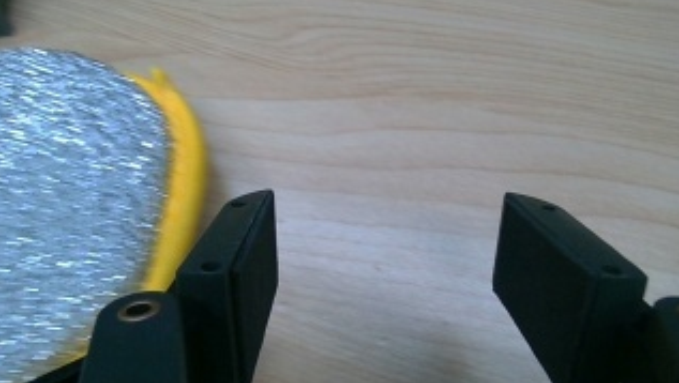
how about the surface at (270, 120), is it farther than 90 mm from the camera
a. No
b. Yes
b.
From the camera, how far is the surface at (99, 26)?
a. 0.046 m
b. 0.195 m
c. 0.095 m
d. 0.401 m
b.
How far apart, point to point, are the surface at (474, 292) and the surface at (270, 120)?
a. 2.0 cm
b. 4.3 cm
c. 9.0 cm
c.
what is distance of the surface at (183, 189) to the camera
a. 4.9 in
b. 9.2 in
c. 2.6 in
a.
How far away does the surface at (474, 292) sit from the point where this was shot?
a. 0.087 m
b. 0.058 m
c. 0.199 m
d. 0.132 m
d.
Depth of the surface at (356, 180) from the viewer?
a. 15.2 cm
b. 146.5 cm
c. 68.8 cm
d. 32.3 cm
a.
